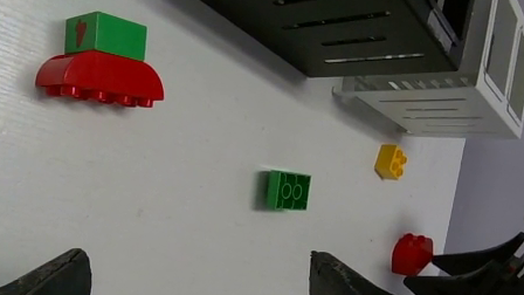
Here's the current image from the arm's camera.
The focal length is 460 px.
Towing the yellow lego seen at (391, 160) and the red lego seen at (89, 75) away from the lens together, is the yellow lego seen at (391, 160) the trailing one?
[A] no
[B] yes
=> [A]
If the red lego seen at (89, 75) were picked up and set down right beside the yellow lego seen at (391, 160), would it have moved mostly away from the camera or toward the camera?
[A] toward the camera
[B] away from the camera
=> [B]
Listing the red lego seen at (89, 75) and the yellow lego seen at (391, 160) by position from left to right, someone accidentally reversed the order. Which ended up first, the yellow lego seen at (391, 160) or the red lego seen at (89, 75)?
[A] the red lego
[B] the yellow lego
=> [B]
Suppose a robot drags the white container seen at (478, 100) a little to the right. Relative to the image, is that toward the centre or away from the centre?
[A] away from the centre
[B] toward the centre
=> [A]
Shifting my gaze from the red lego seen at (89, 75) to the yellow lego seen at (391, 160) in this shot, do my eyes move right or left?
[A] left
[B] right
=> [B]
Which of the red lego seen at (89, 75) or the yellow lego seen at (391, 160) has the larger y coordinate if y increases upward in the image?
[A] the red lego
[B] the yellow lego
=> [A]
